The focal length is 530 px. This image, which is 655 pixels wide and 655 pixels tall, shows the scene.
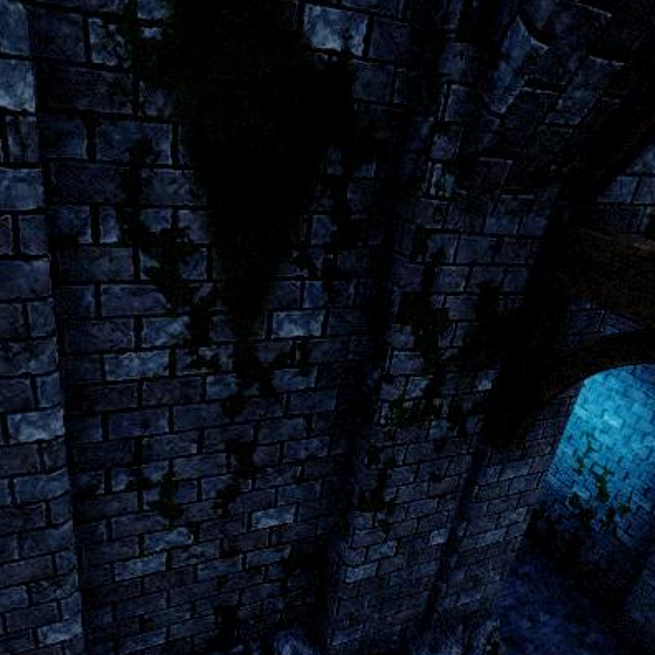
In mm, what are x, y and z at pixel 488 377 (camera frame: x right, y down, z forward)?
(1115, 372, 3806)

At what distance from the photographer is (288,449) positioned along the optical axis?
11.9 feet

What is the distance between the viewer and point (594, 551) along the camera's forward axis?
967 cm

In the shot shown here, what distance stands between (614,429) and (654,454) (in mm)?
711

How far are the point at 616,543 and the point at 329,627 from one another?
7154 mm

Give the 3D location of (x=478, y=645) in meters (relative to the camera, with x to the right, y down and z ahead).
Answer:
(1.46, 3.13, 5.11)

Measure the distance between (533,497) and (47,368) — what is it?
13.5 feet

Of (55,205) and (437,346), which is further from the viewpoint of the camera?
(437,346)

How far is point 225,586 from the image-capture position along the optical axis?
3878 millimetres

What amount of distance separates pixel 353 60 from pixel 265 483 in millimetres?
2661

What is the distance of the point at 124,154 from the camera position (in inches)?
96.7

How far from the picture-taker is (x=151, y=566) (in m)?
3.48

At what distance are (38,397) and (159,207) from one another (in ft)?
3.58

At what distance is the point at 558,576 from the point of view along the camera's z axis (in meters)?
10.1

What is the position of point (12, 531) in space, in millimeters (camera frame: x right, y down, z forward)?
(-1663, 1080, 2598)

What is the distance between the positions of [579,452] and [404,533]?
703 cm

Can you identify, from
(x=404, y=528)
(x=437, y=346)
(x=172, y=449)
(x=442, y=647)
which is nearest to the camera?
(x=172, y=449)

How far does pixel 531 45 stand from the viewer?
2555mm

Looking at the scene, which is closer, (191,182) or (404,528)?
(191,182)

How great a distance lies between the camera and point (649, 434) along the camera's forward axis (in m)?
8.79

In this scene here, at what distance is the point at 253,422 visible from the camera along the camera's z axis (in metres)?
3.39

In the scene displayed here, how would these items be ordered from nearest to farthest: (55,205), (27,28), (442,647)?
(27,28)
(55,205)
(442,647)

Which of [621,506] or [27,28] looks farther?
[621,506]
